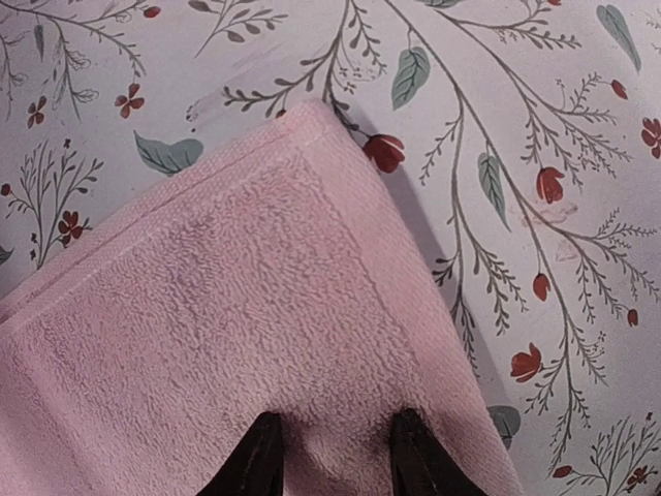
Question: camera to the spot at pixel column 439, row 309 distance pls
Answer in cm.
Answer: 8.9

Question: 6 cm: is the spot at pixel column 406, row 84 farther than that from the camera?
Answer: Yes

Question: What's the spatial distance between the spot at pixel column 116, row 92 and the spot at pixel column 356, row 175? Answer in cm.
Answer: 9.2

Question: Tell me how far into the scene the spot at pixel column 156, row 66 sits, measured from the camera. Answer in cm.
Answer: 10.1

Question: The spot at pixel column 156, row 66 from the spot at pixel column 564, row 382, distance? Answer in cm.
Answer: 17.4

